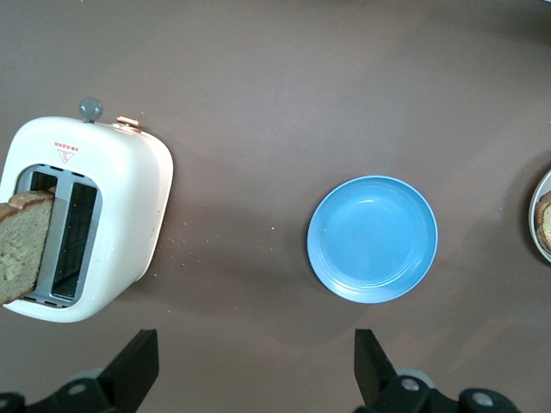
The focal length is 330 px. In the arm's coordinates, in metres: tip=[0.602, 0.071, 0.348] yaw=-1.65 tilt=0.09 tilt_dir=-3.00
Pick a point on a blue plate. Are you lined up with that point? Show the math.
Blue plate: pixel (372, 231)
Spot straight below the gripper: (267, 210)
Gap right in the image ≈ 0.163 m
Gap up in the image ≈ -0.037 m
Image right, in the arm's axes = (cos(yaw), sin(yaw)) = (cos(-1.65), sin(-1.65)) = (-0.079, -0.997)
Image up, in the arm's axes = (-sin(yaw), cos(yaw)) = (0.997, -0.079)
Move = gap right × image right + gap up × image up = 0.163 × (-0.079, -0.997) + (-0.037) × (0.997, -0.079) = (-0.050, -0.160) m
Target = tip + move = (0.602, 0.071) + (-0.050, -0.160) = (0.552, -0.089) m
Length of the move = √((-0.050)² + (-0.160)²) = 0.168 m
Lined up (within 0.02 m)? 0.168 ≥ 0.02, so no
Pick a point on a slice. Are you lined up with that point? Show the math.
Slice: pixel (26, 214)
Spot straight below the gripper: (267, 210)
Gap right in the image ≈ -0.227 m
Gap up in the image ≈ 0.036 m
Image right, in the arm's axes = (cos(yaw), sin(yaw)) = (cos(-1.65), sin(-1.65)) = (-0.079, -0.997)
Image up, in the arm's axes = (-sin(yaw), cos(yaw)) = (0.997, -0.079)
Move = gap right × image right + gap up × image up = -0.227 × (-0.079, -0.997) + 0.036 × (0.997, -0.079) = (0.054, 0.223) m
Target = tip + move = (0.602, 0.071) + (0.054, 0.223) = (0.656, 0.294) m
Length of the move = √(0.054² + 0.223²) = 0.229 m
Lined up (within 0.02 m)? 0.229 ≥ 0.02, so no
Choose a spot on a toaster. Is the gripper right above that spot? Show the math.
Toaster: pixel (109, 171)
Spot straight below the gripper: (267, 210)
Gap right in the image ≈ -0.158 m
Gap up in the image ≈ 0.073 m
Image right, in the arm's axes = (cos(yaw), sin(yaw)) = (cos(-1.65), sin(-1.65)) = (-0.079, -0.997)
Image up, in the arm's axes = (-sin(yaw), cos(yaw)) = (0.997, -0.079)
Move = gap right × image right + gap up × image up = -0.158 × (-0.079, -0.997) + 0.073 × (0.997, -0.079) = (0.085, 0.152) m
Target = tip + move = (0.602, 0.071) + (0.085, 0.152) = (0.687, 0.223) m
Length of the move = √(0.085² + 0.152²) = 0.174 m
Lined up (within 0.02 m)? 0.174 ≥ 0.02, so no
